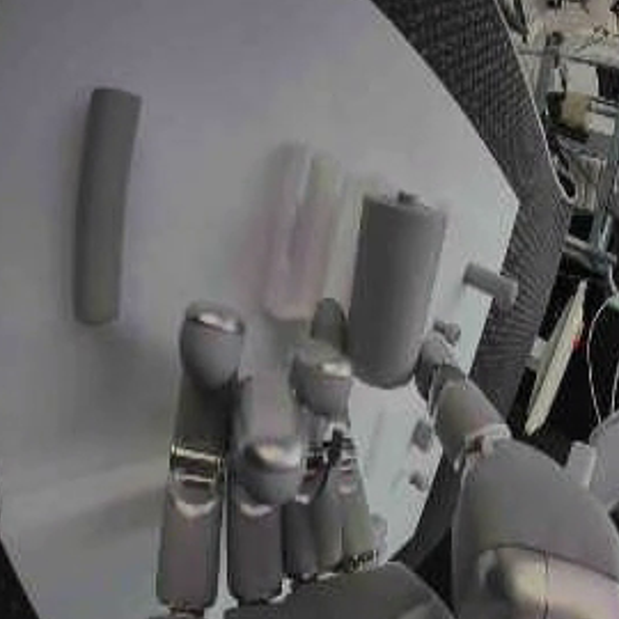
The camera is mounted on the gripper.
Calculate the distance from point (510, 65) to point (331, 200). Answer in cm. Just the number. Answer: 21.2
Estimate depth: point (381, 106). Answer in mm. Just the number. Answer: 138
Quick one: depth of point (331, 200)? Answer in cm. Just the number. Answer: 13.7
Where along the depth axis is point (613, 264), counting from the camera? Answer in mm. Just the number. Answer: 720
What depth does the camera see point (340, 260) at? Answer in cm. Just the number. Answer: 14.8
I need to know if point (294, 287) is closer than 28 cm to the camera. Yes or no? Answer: Yes.
